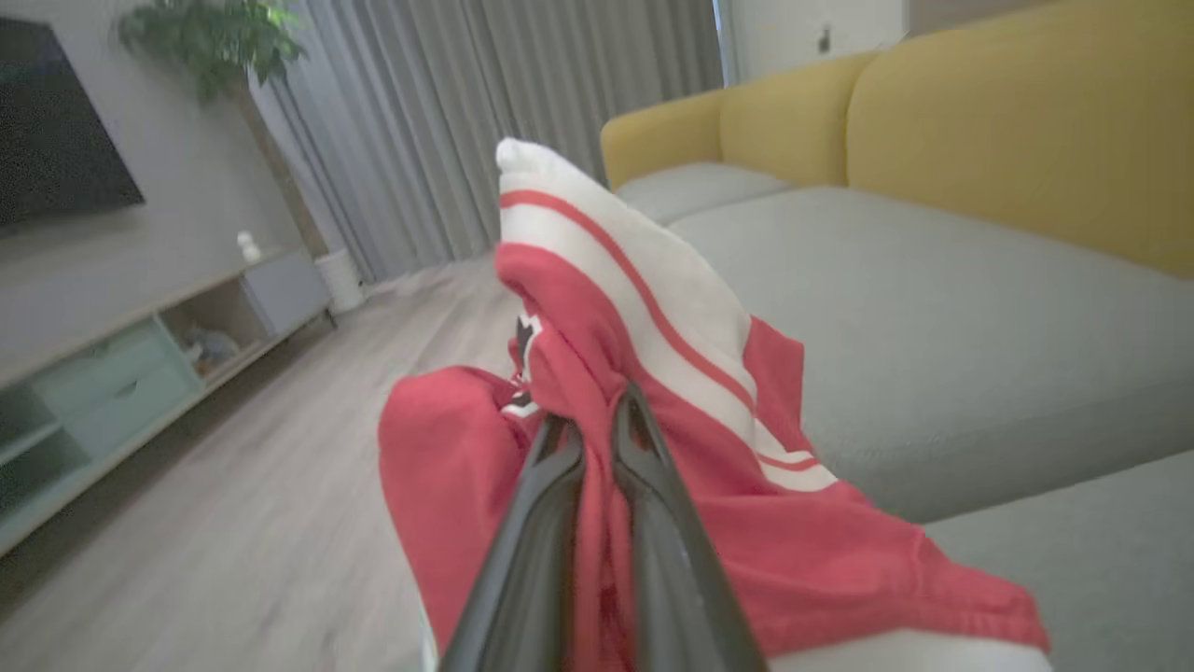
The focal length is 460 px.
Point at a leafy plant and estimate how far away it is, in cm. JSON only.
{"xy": [226, 38], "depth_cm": 213.6}
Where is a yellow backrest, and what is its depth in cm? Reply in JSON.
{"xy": [1021, 122], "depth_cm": 74.3}
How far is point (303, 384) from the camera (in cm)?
192.7
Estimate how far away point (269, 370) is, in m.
2.205
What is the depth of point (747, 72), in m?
2.612
